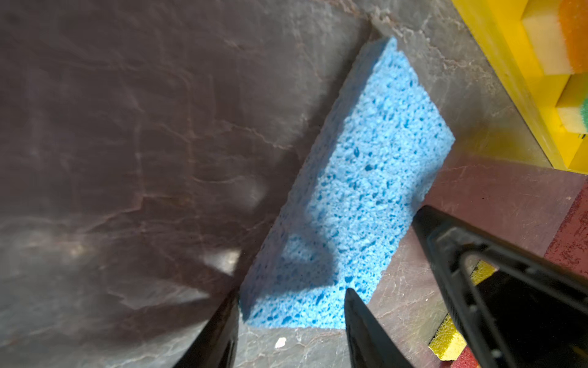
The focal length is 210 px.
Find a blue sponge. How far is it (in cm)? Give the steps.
Pixel: (384, 141)
Endpoints: (290, 327), (417, 76)
Size in the image = √((417 − 290)² + (327 − 76)²) = 281 px
Real size ≈ 11.8 cm
Depth = focal length × real size ÷ size in the image = 210 × 11.8 ÷ 281 = 8.8 cm
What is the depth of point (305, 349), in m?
0.134
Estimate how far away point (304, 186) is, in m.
0.085
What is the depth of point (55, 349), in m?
0.068
